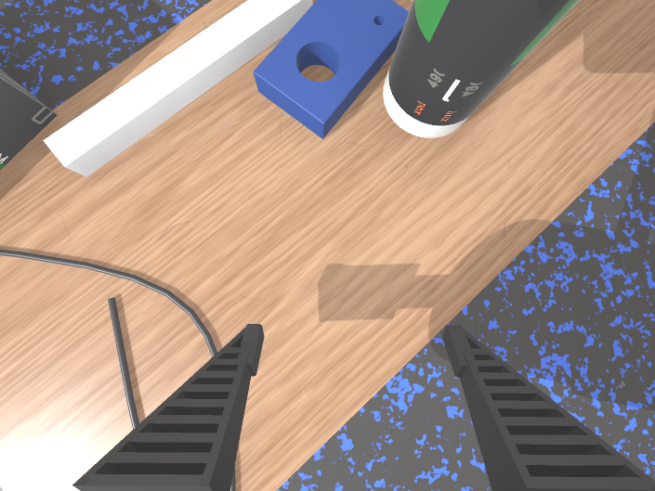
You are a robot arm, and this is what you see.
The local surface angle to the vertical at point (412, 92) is 0°.
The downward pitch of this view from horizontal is 83°.
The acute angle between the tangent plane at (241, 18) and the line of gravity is 90°.
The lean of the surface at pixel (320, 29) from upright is 90°.
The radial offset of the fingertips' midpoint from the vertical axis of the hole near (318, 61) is 0.142m.
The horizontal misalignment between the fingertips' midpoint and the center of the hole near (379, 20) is 0.169m.
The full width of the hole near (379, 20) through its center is 0.006m.
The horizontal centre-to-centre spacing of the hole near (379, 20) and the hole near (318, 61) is 0.044m.
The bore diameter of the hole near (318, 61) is 0.024m.
